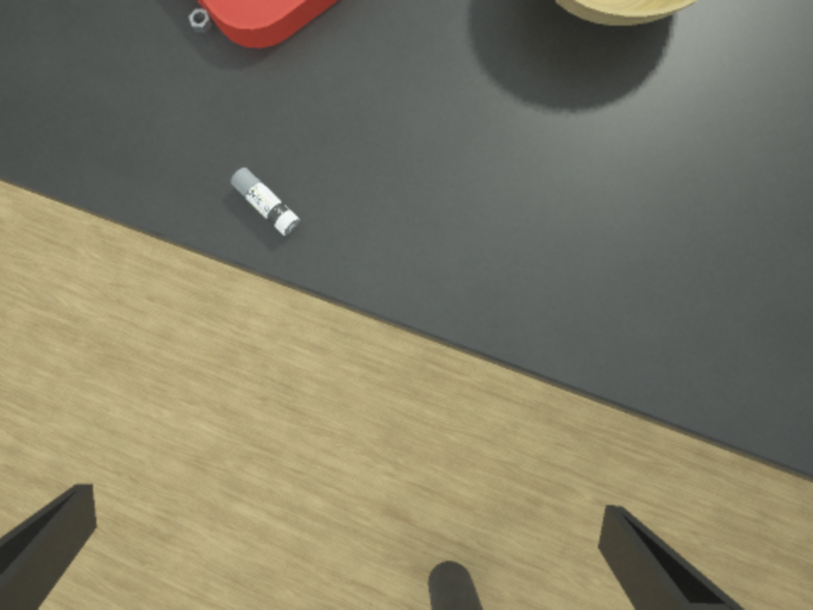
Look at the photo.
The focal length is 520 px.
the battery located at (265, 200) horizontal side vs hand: left
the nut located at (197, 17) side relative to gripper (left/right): left
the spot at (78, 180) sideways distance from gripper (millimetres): left by 192
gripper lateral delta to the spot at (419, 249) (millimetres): right by 39
